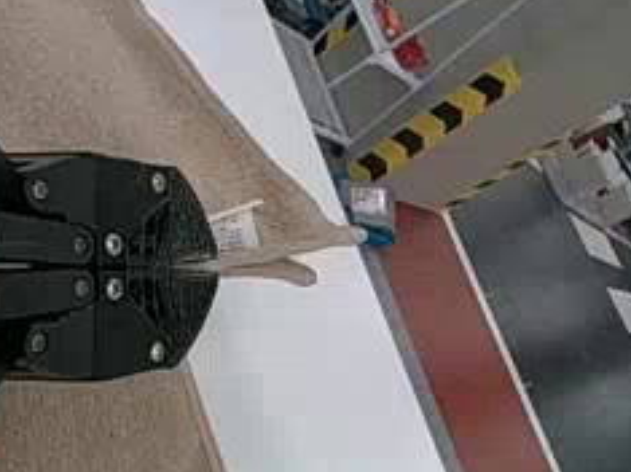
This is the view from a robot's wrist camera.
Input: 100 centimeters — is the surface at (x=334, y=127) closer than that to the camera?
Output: No.
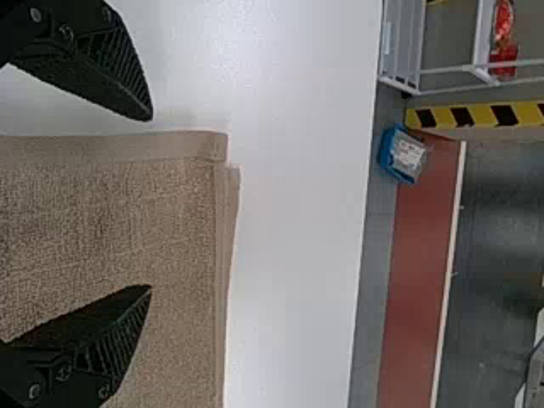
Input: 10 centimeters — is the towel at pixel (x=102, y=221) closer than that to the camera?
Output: No.
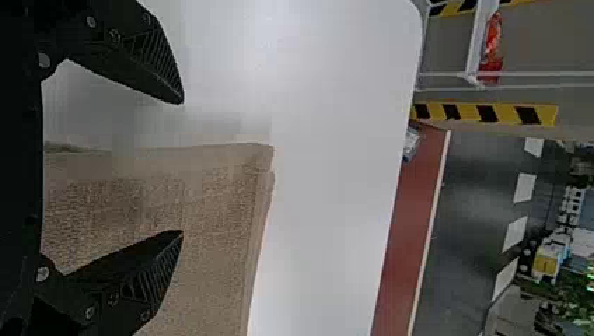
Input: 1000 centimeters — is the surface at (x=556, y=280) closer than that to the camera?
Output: Yes.
